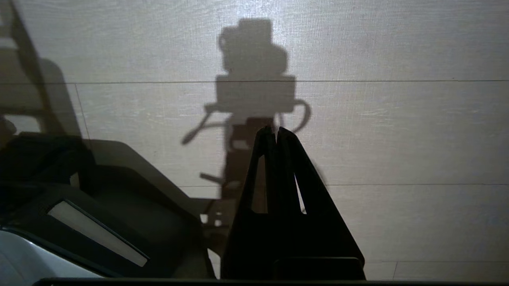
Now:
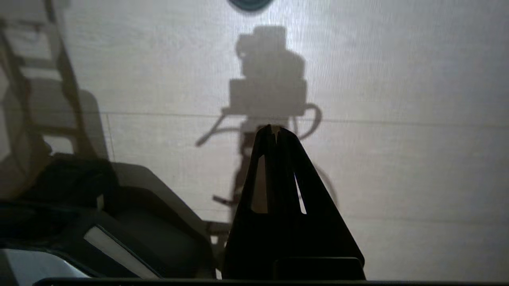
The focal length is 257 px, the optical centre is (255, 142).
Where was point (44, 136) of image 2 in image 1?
[6, 115]
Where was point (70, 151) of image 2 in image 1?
[37, 129]
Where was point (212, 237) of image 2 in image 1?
[202, 216]
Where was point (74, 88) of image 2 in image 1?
[33, 57]
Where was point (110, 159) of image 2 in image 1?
[84, 136]
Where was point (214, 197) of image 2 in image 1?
[201, 174]
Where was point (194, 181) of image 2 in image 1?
[178, 156]
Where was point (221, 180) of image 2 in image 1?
[208, 153]
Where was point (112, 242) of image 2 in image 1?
[84, 218]
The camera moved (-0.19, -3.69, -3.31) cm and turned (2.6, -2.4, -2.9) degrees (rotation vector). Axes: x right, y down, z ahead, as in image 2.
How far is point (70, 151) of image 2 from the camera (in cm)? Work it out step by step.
Match in image 1: (37, 129)
Lens distortion: small
Without the rotation = (37, 129) rotated by (-2.6, 2.4, 2.9) degrees = (56, 131)
Parallax in y = 131 - 151 = -20 px
Pixels from centre = 131 - 142 = -11 px
Depth = (focal length · move down - pixels from centre · move ahead) / parallax = (257 · (-3.69) - (-11) · (-3.31)) / (-20) = (-948.33 - 36.41) / (-20) = -984.74 / (-20) = 49.2 cm
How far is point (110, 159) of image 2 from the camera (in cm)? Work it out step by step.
Match in image 1: (84, 136)
Lens distortion: small
Without the rotation = (84, 136) rotated by (-2.6, 2.4, 2.9) degrees = (99, 140)
Parallax in y = 140 - 159 = -19 px
Pixels from centre = 140 - 142 = -2 px
Depth = (focal length · move down - pixels from centre · move ahead) / parallax = (257 · (-3.69) - (-2) · (-3.31)) / (-19) = (-948.33 - 6.62) / (-19) = -954.95 / (-19) = 50.3 cm
